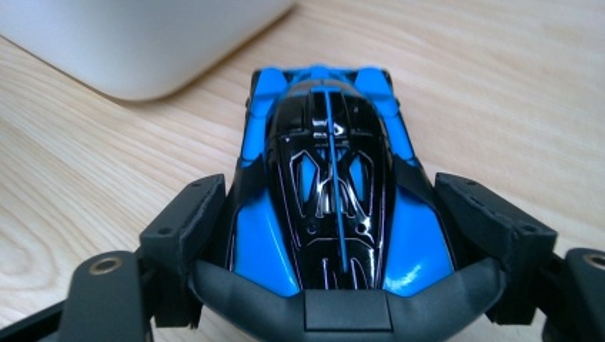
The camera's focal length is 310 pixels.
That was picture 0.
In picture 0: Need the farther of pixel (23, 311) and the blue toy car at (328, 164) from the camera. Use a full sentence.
Of pixel (23, 311) and the blue toy car at (328, 164), the one with the larger depth is pixel (23, 311).

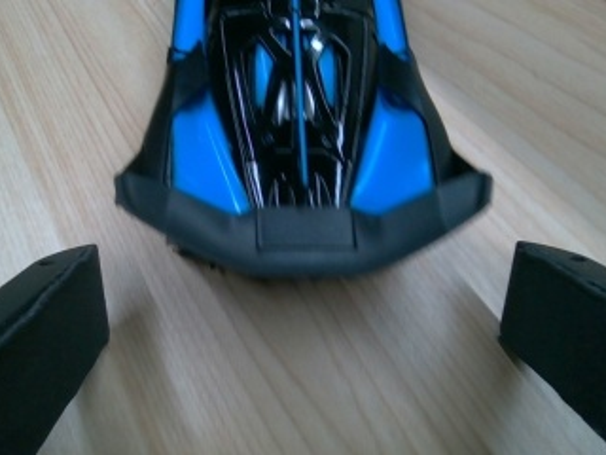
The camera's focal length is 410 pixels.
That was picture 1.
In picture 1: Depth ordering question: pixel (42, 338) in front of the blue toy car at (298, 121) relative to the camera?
yes

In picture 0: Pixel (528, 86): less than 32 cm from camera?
yes

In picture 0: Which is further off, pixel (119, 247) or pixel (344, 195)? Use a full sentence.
Looking at pixel (119, 247) and pixel (344, 195), the one further back is pixel (119, 247).

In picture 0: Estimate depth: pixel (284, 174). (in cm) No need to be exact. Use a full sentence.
The camera sees pixel (284, 174) at a depth of 8 cm.

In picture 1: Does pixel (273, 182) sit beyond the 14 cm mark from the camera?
no

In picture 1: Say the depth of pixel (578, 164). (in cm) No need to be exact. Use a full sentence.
Relative to the camera, pixel (578, 164) sits at a depth of 13 cm.

